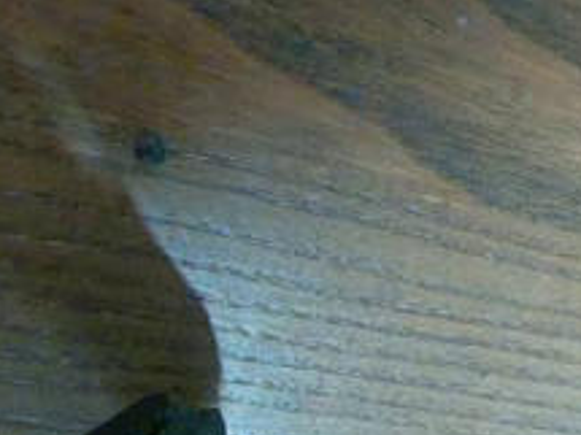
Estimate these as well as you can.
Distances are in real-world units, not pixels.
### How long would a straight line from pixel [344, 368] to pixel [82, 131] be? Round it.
Around 4 centimeters.

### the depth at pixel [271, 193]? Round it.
Around 10 centimeters.

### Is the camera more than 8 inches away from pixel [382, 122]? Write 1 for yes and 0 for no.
0

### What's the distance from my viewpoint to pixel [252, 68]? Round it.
Around 9 centimeters.

